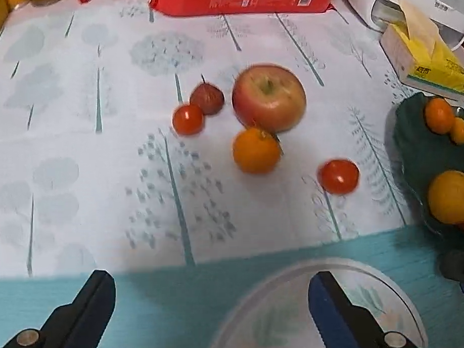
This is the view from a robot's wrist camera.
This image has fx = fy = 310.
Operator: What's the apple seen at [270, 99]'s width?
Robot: Roughly 2.5 inches.
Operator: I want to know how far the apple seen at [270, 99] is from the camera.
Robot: Roughly 9.7 inches.
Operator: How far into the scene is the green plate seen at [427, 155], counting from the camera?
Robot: Roughly 11.7 inches.
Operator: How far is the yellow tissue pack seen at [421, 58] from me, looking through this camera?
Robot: Roughly 12.7 inches.
